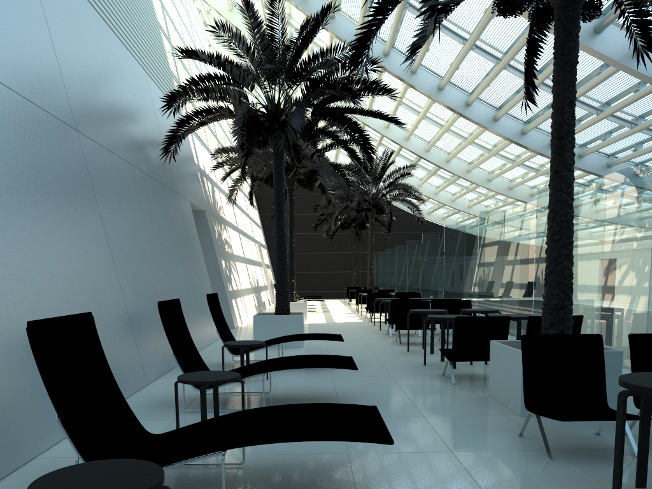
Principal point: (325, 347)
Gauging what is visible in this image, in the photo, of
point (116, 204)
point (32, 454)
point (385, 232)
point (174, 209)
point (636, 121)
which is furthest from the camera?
point (385, 232)

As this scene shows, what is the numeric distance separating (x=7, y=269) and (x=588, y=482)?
4.71m

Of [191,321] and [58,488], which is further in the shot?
[191,321]

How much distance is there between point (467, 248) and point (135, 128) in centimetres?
788

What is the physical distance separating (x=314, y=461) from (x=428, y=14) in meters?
3.83

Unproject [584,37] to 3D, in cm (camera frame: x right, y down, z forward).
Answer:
(505, -606, 1083)

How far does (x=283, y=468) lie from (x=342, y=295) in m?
32.4

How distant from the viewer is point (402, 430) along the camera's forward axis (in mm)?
5014

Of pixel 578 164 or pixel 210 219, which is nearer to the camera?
pixel 210 219

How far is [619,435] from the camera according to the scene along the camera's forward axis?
3180 millimetres

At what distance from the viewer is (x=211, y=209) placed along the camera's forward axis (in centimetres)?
1616

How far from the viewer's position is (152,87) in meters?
11.9

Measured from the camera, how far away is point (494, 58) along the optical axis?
13.9 metres

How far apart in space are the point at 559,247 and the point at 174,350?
412 cm

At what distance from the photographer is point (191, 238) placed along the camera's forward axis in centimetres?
1228

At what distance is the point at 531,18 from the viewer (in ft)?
20.7

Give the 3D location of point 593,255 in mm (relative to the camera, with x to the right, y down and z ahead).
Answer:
(3582, -1233, 7426)

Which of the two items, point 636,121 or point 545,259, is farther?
point 636,121

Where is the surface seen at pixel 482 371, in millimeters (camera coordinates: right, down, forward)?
(2294, 347, 8113)

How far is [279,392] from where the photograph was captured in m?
6.74

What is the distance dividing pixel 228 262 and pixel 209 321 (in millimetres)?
5370

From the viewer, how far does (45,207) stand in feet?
18.1

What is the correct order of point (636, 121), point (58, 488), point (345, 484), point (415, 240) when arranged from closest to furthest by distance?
point (58, 488), point (345, 484), point (636, 121), point (415, 240)
